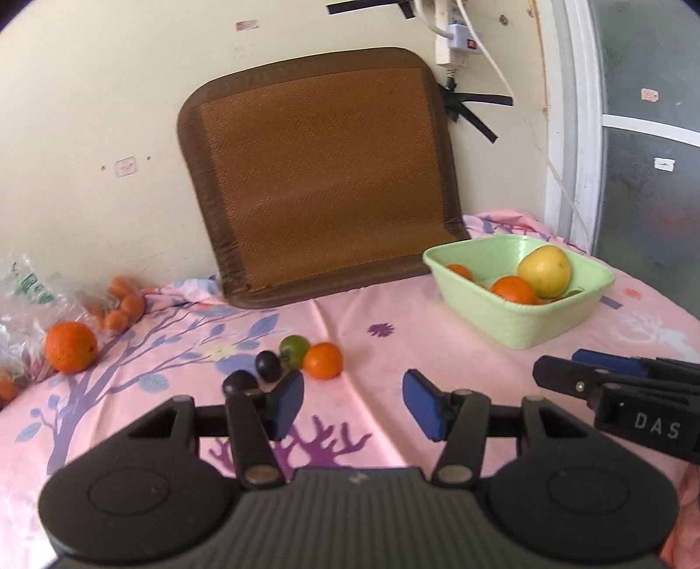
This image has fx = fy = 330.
**How far back from the lens is the spot at (146, 148), in cm?**
34.4 cm

**What's the depth of the spot at (267, 320) in this frame, in cm?**
35.9 cm

**From where this photo was taken, how far away is the spot at (214, 290), in cm?**
42.3 cm

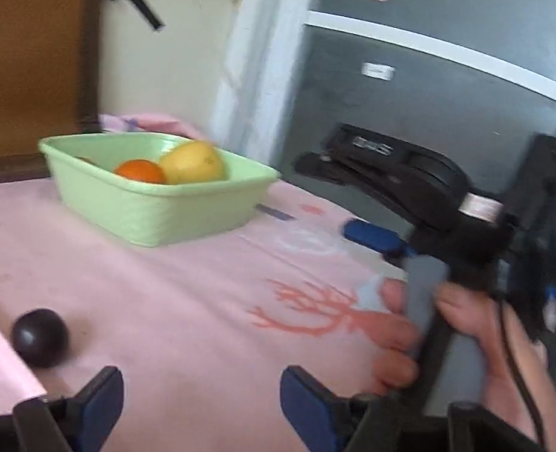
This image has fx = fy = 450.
**How far back from the lens is the spot at (14, 174), in cm?**
40.9 cm

**What's the depth of the spot at (399, 63) in this frame, in cm?**
57.8 cm

**From where this photo was taken, how far away is the spot at (207, 63), in cm?**
70.1 cm

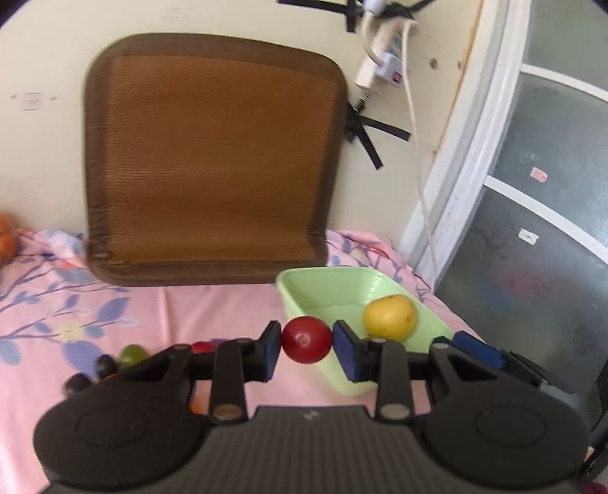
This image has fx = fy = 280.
**How far back from the lens is the spot at (374, 179), in cm?**
52.1 cm

**What's the depth of the spot at (183, 203) in this frame, in cm?**
35.9 cm

**From where this photo was taken, how far away is the spot at (247, 31), in cm?**
28.0 cm

